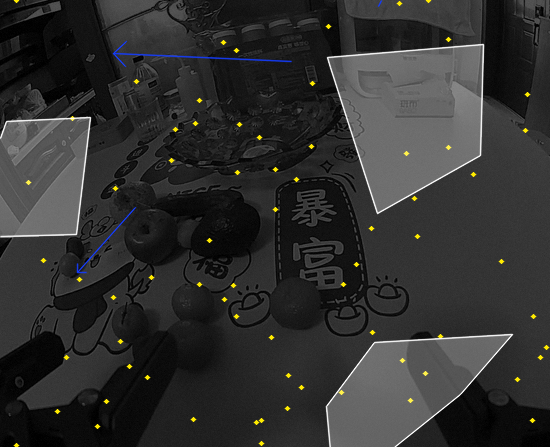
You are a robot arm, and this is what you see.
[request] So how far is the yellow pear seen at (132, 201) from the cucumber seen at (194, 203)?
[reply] 9.7 cm
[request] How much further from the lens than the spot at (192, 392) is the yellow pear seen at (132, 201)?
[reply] 15.9 cm
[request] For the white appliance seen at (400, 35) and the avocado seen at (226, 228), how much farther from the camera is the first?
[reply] 19.9 cm
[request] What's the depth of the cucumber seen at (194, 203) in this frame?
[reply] 37.2 cm
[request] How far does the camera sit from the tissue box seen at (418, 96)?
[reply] 49.4 cm
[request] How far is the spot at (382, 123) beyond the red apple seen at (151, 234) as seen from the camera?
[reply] 20.2 cm
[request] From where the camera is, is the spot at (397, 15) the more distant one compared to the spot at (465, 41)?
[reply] no
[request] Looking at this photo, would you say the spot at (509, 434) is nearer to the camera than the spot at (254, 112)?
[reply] yes
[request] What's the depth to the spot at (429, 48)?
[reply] 51.5 cm
